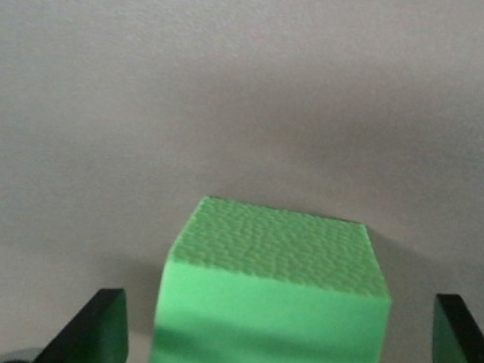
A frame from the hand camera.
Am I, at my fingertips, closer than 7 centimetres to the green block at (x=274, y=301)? Yes.
